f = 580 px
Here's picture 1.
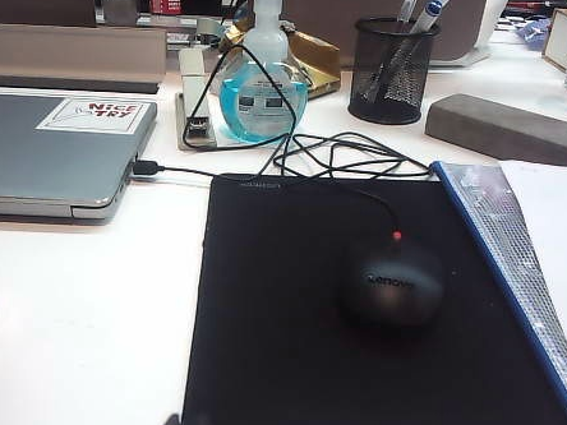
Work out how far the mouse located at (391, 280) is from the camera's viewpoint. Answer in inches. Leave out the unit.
13.3

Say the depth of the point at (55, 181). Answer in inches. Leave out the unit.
17.3

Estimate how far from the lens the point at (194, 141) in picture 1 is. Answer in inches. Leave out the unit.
22.1

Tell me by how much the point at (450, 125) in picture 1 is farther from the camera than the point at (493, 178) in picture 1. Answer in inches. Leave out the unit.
4.3

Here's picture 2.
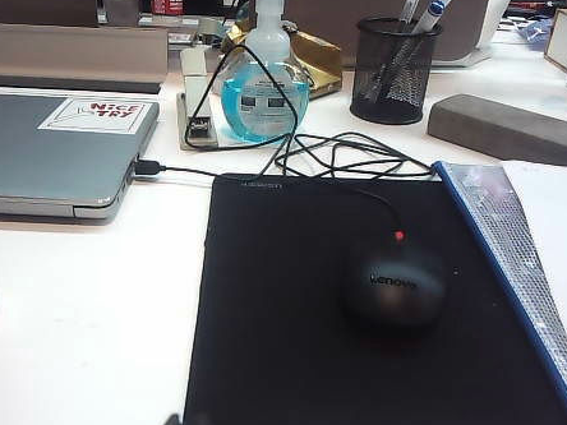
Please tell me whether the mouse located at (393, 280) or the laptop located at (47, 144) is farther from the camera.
laptop

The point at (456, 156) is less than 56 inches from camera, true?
yes

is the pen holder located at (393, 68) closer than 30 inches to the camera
yes

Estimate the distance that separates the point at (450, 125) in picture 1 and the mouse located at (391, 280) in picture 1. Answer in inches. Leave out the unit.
12.5

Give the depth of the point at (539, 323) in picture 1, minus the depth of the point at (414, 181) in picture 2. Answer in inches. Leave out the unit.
-6.8

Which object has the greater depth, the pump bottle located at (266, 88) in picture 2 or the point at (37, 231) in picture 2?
pump bottle located at (266, 88) in picture 2

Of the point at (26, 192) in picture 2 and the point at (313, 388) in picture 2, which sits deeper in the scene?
point at (26, 192) in picture 2

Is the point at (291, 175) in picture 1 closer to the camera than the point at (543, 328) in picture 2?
no

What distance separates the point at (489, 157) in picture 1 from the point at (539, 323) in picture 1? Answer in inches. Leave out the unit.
10.8

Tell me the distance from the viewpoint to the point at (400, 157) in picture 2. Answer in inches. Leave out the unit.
22.5

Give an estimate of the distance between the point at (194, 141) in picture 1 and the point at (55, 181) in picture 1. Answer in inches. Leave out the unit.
6.2

